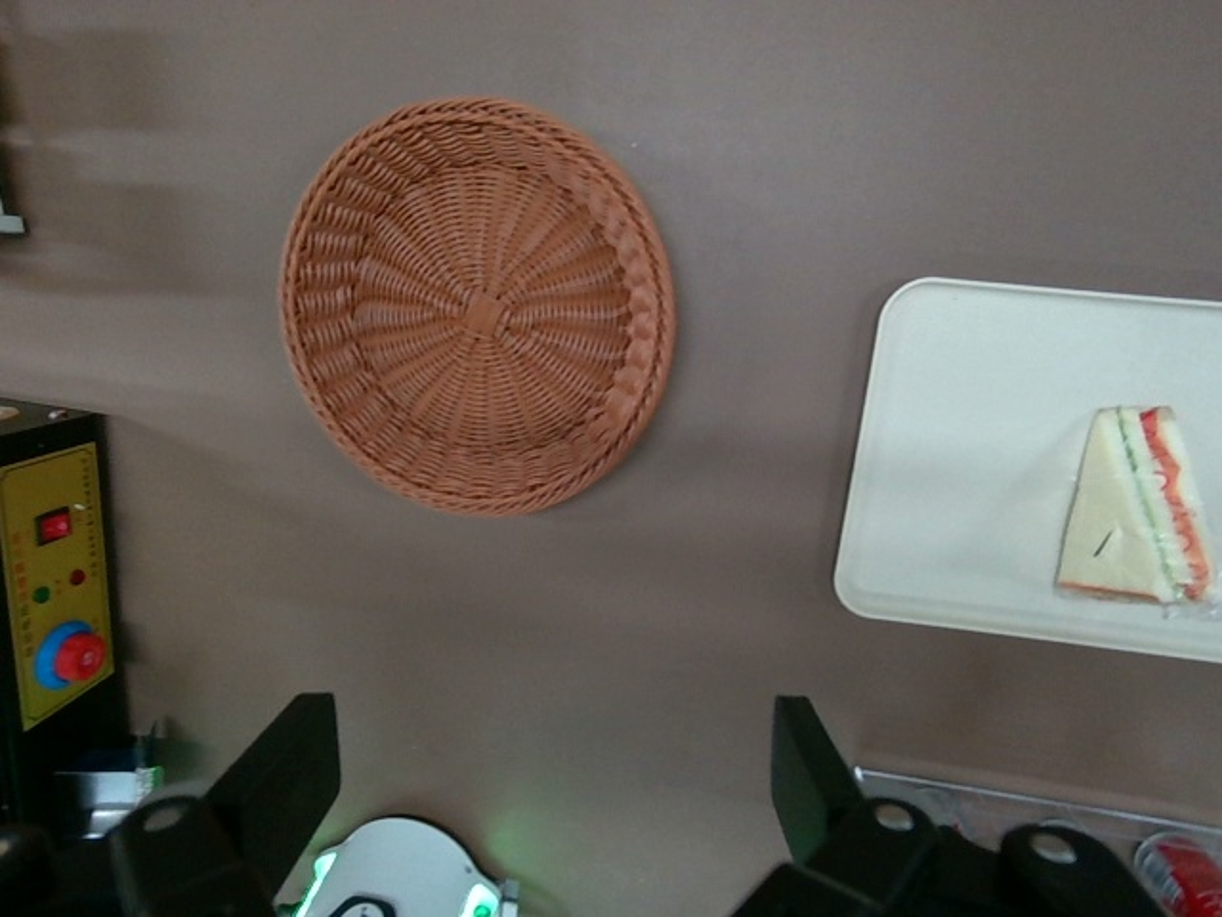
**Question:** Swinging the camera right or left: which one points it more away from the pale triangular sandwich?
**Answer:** left

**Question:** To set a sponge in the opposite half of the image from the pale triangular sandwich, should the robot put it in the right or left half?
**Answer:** left

